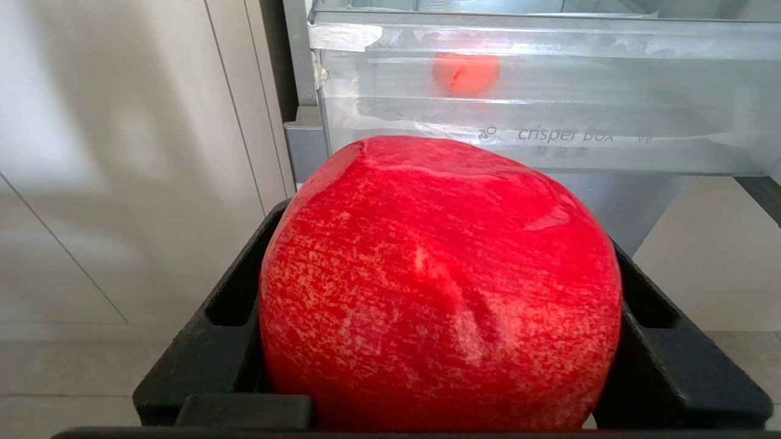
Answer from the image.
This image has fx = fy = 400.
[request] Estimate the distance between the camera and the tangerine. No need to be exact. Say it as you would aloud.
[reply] thirty-three centimetres
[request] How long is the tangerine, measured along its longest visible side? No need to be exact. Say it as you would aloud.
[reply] five centimetres
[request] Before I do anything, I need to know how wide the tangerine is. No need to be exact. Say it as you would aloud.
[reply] three centimetres
